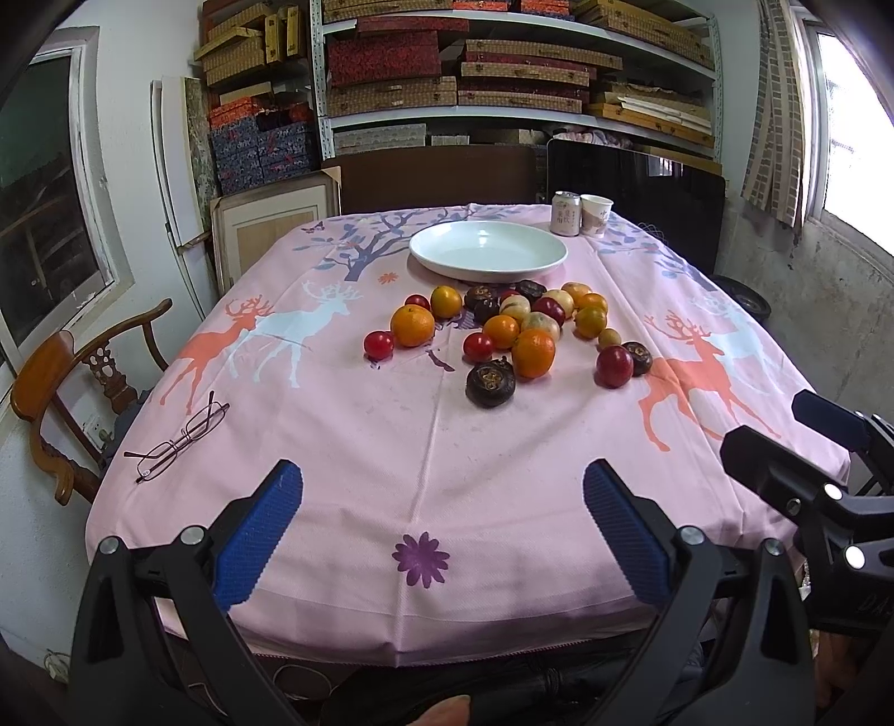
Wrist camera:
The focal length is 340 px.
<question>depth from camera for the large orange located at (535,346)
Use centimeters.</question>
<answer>The large orange located at (535,346) is at a depth of 30.2 cm.</answer>
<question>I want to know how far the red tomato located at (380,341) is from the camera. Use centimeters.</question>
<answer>The distance between the lens and the red tomato located at (380,341) is 34.4 cm.</answer>
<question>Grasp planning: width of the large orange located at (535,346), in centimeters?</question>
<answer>Measured across, the large orange located at (535,346) comes to 3.9 cm.</answer>
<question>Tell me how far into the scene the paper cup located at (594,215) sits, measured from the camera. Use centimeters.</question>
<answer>The paper cup located at (594,215) lies at roughly 61.4 cm from the camera.</answer>
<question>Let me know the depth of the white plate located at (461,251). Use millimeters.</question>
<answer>The estimated depth of the white plate located at (461,251) from the camera is 565 mm.</answer>
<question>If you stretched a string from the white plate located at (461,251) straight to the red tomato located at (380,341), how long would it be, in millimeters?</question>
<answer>From the white plate located at (461,251) to the red tomato located at (380,341) it is 297 mm.</answer>
